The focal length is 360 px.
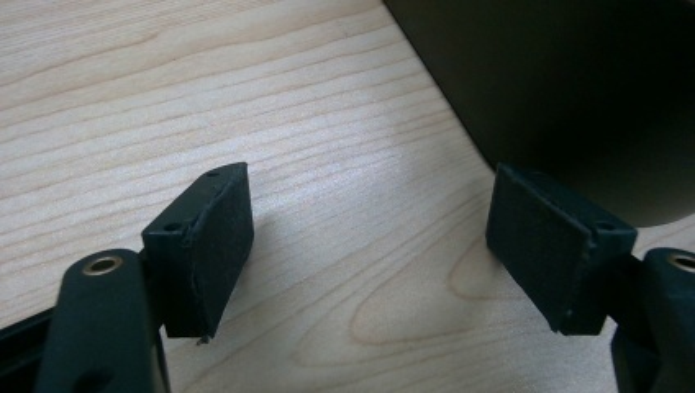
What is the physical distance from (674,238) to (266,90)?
0.136 meters

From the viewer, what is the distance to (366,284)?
97 mm

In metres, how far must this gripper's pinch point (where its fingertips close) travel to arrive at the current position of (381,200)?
0.008

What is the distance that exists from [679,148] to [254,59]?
12.5 cm

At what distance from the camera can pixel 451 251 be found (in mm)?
101

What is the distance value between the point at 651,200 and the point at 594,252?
0.040 metres

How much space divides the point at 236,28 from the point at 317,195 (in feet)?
0.264

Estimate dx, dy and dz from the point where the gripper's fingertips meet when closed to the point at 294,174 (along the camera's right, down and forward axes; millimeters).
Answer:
(-21, -2, 4)

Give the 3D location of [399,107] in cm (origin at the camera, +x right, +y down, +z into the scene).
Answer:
(1.8, -3.1, 12.3)

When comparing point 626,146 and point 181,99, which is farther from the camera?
point 181,99

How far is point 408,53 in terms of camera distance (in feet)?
0.440

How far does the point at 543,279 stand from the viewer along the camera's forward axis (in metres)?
0.074

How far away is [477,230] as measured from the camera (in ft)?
0.342

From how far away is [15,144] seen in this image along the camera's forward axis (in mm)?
115

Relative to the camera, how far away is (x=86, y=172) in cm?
11.1

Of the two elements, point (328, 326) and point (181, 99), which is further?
point (181, 99)

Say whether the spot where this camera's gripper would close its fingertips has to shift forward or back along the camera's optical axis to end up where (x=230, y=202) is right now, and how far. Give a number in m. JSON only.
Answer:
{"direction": "back", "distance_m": 0.031}

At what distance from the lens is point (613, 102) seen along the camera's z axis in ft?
0.229

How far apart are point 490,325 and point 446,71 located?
0.079 meters

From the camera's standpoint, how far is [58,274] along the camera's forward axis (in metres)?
0.097

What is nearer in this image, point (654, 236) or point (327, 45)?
point (654, 236)

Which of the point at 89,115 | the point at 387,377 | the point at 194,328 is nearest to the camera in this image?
the point at 194,328

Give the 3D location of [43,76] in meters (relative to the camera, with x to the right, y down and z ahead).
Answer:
(-0.110, -0.044, 0.127)

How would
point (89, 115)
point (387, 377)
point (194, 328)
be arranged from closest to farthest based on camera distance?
1. point (194, 328)
2. point (387, 377)
3. point (89, 115)

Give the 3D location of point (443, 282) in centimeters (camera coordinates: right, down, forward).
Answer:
(2.6, 2.3, 9.7)

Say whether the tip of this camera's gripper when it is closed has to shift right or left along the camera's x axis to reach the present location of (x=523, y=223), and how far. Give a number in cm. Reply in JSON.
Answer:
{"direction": "right", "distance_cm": 3.5}
